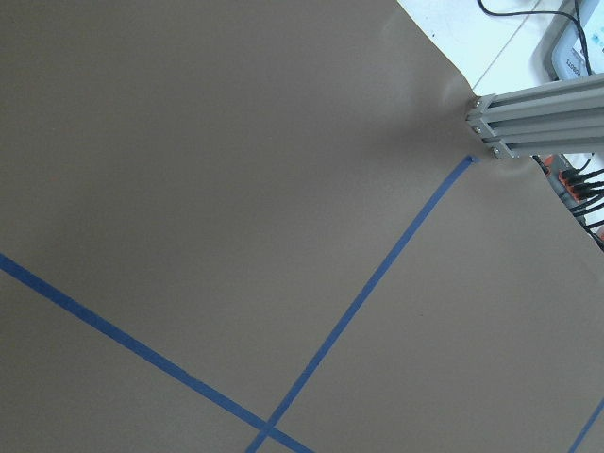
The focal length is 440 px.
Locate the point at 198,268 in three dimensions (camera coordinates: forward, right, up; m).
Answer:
(0.388, -0.092, -0.035)

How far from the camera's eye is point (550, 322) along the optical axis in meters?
0.537

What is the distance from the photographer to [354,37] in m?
0.411

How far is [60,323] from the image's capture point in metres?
0.356

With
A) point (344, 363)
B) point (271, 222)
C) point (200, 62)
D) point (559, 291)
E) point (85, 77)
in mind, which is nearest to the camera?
point (85, 77)

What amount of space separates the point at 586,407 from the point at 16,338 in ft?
2.175

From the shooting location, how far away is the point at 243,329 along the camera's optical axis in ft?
1.339

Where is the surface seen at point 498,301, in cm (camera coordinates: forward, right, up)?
(50.6, 22.6, -8.4)

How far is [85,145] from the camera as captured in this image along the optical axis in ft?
1.140

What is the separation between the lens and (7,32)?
0.322 metres

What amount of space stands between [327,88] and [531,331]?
14.92 inches

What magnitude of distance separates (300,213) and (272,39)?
0.517 ft

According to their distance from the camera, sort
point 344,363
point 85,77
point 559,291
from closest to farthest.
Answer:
1. point 85,77
2. point 344,363
3. point 559,291

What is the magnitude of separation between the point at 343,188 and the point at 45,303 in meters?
0.275

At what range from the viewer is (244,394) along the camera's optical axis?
16.35 inches

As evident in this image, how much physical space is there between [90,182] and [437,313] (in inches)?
14.41

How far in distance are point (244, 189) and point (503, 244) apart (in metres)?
0.304

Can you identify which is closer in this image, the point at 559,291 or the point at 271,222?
the point at 271,222

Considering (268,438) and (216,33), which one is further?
(268,438)

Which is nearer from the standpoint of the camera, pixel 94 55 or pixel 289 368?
pixel 94 55

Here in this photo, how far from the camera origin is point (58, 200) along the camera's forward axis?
1.134ft

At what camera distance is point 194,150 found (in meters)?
0.376

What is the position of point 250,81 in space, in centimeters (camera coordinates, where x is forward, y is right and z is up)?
(38.5, -4.6, 12.9)
